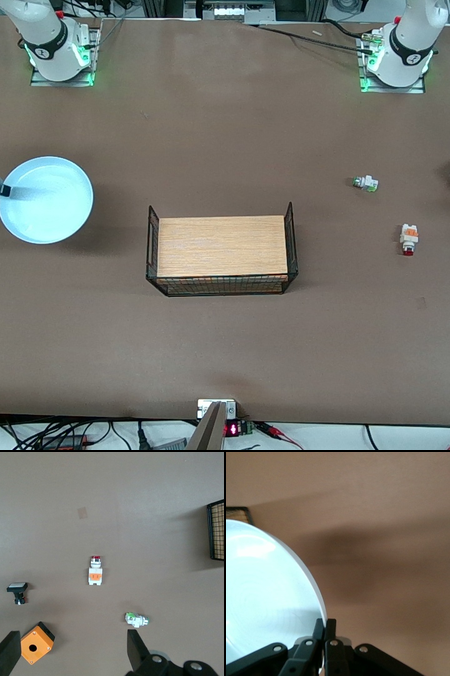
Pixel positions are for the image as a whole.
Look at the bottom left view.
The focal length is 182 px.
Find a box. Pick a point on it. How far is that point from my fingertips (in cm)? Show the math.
Where the fingertips would meet: pixel (75, 634), depth: about 16.4 cm
Box: pixel (37, 643), depth: about 49.6 cm
Ahead = object depth - fingertip depth = 49.6 - 16.4 = 33.2 cm
Right of the fingertips: about -12.4 cm
Down from the fingertips: about 15.0 cm
Total distance = sqrt(ahead^2 + right^2 + down^2) = sqrt(33.2^2 + (-12.4)^2 + 15.0^2) = 38.5 cm
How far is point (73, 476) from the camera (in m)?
0.491
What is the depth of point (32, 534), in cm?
51.5
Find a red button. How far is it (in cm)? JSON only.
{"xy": [95, 571], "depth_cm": 50.8}
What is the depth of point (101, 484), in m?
0.494
